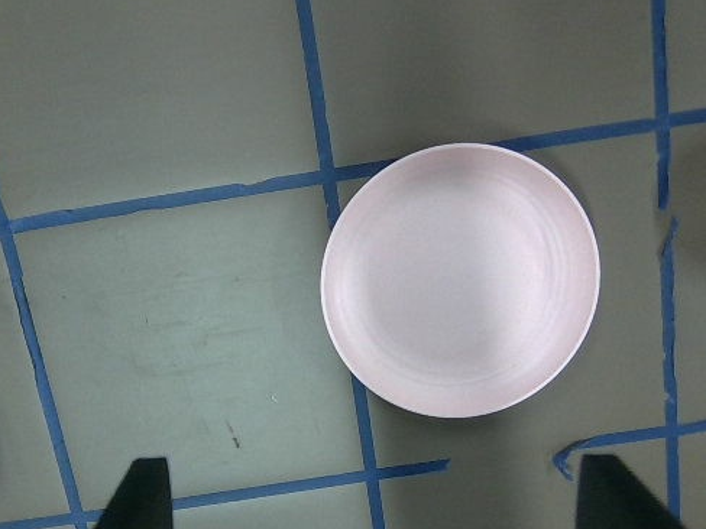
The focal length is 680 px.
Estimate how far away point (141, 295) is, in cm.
50.0
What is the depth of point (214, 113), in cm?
47.1
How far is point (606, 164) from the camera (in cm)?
48.2
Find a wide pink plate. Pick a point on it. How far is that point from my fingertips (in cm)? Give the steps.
Where the fingertips would meet: pixel (372, 472), depth ≈ 15.9 cm
Wide pink plate: pixel (462, 259), depth ≈ 49.2 cm
Ahead = object depth - fingertip depth = 49.2 - 15.9 = 33.3 cm
Right of the fingertips ≈ 8.9 cm
Down from the fingertips ≈ -7.4 cm
Straight-line distance = √(ahead² + right² + down²) = √(33.3² + 8.9² + (-7.4)²) = 35.3 cm
